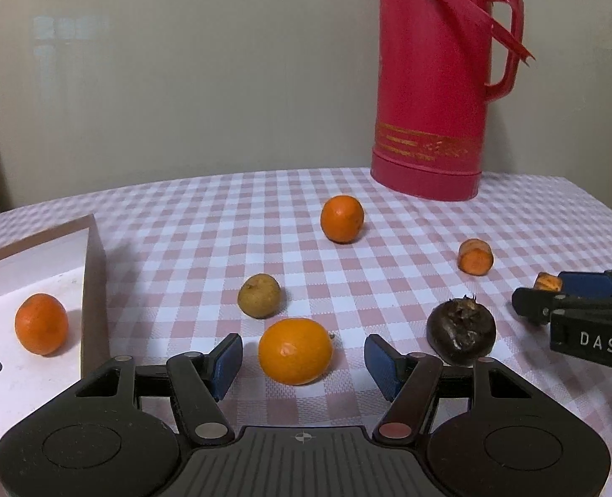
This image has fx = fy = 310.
Looking at this photo, what's the depth of the surface at x=176, y=63 in centimeters? Number only.
Answer:
36.1
Please tell me the depth of the surface at x=308, y=389 as seen from the camera. In centimeters, please. Number only.
Answer:
14.6
the depth at the surface at x=561, y=298 in centimeters? Number only.
Answer:
12.8
distance camera the surface at x=179, y=293
In centimeters, please. Number only.
Answer:
20.8
depth from camera for the surface at x=311, y=261
In centimeters, please. Number only.
Answer:
24.2
How far off is the surface at x=324, y=93 from whoever took this picture in centimeters? Number only.
Answer:
41.1
distance camera the surface at x=207, y=483
In centimeters, please. Number only.
Answer:
4.2
